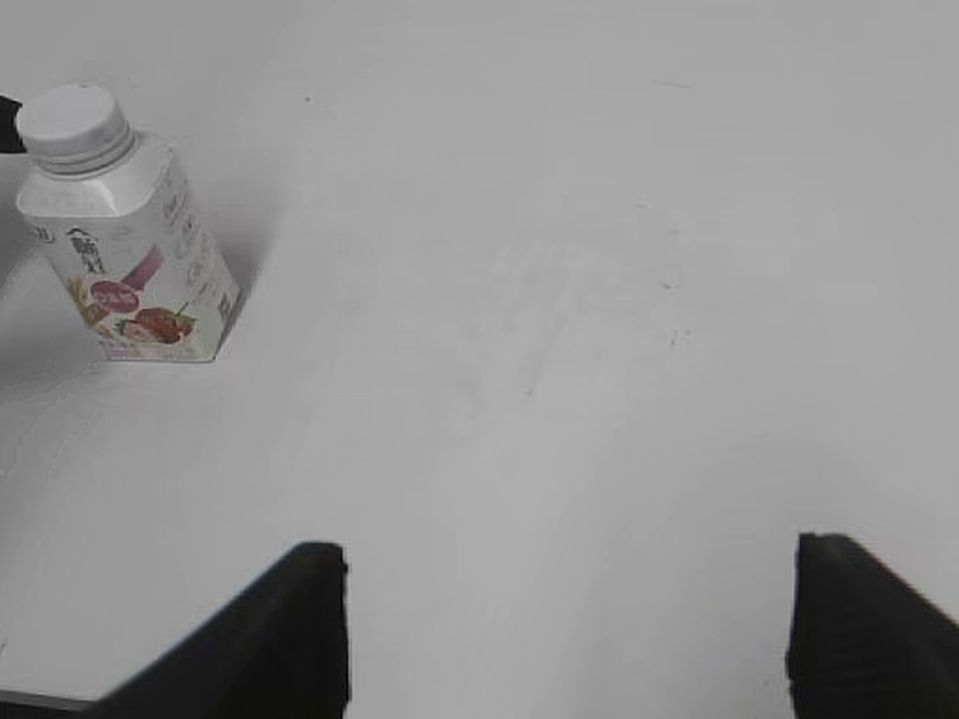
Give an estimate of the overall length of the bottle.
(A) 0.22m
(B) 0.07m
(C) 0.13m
(C) 0.13m
